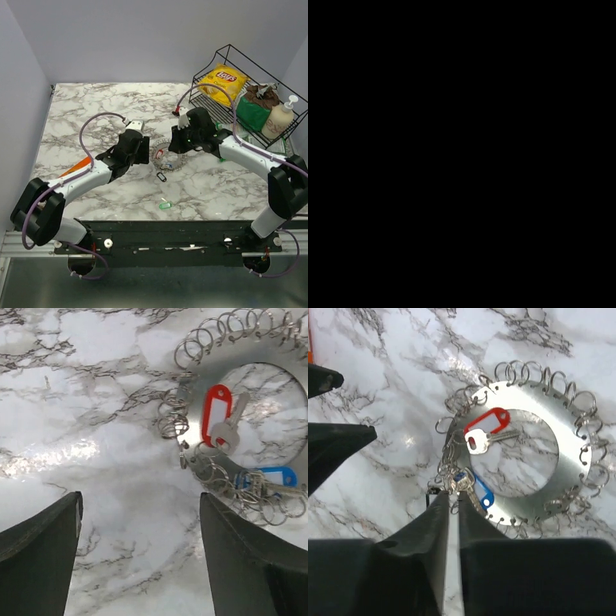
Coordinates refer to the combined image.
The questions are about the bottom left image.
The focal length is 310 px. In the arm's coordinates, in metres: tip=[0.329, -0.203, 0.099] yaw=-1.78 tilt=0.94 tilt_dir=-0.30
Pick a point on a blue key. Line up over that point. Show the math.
Blue key: at (270, 477)
Going straight down, the gripper lands at: (130, 493)
Gap right in the image ≈ 0.111 m
Gap up in the image ≈ 0.011 m
Image right, in the arm's axes = (cos(yaw), sin(yaw)) = (cos(-1.78), sin(-1.78)) = (-0.208, -0.978)
Image up, in the arm's axes = (-sin(yaw), cos(yaw)) = (0.978, -0.208)
Move = gap right · image right + gap up · image up = 0.111 · (-0.208, -0.978) + 0.011 · (0.978, -0.208) = (-0.012, -0.111) m
Target = tip + move = (0.329, -0.203) + (-0.012, -0.111) = (0.317, -0.314) m
Distance to move = √((-0.012)² + (-0.111)²) = 0.112 m
Already lined up (within 0.02 m)? 0.112 ≥ 0.02, so no
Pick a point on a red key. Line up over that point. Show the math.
Red key: at (216, 414)
Going straight down, the gripper lands at: (130, 493)
Gap right in the image ≈ 0.066 m
Gap up in the image ≈ 0.061 m
Image right, in the arm's axes = (cos(yaw), sin(yaw)) = (cos(-1.78), sin(-1.78)) = (-0.208, -0.978)
Image up, in the arm's axes = (-sin(yaw), cos(yaw)) = (0.978, -0.208)
Move = gap right · image right + gap up · image up = 0.066 · (-0.208, -0.978) + 0.061 · (0.978, -0.208) = (0.046, -0.077) m
Target = tip + move = (0.329, -0.203) + (0.046, -0.077) = (0.375, -0.280) m
Distance to move = √(0.046² + (-0.077)²) = 0.090 m
Already lined up (within 0.02 m)? 0.090 ≥ 0.02, so no
